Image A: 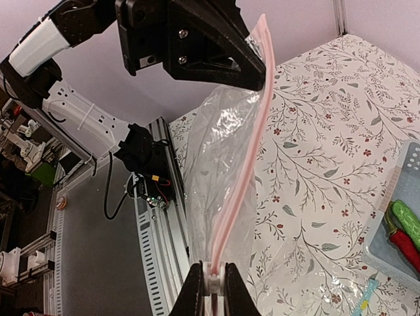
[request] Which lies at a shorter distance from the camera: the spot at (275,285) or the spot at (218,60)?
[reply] The spot at (218,60)
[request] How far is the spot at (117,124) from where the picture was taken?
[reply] 44.2 cm
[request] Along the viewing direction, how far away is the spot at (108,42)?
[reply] 50.6 cm
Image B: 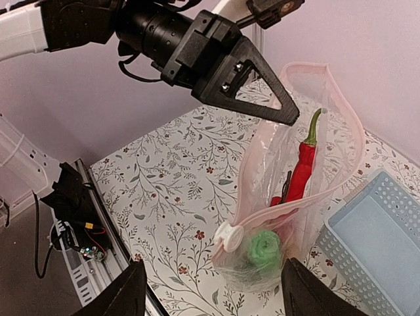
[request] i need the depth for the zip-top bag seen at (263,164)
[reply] 17.8 cm
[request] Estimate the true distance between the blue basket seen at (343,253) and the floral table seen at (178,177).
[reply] 38.2 cm
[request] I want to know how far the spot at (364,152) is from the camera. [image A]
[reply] 37.3 cm
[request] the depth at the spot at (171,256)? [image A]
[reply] 42.0 cm
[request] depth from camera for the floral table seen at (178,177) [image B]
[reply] 51.6 cm
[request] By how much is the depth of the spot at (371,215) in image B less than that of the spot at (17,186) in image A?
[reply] 213.3 cm
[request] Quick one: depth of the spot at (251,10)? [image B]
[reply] 16.0 cm
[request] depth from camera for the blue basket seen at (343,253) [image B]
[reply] 29.2 cm
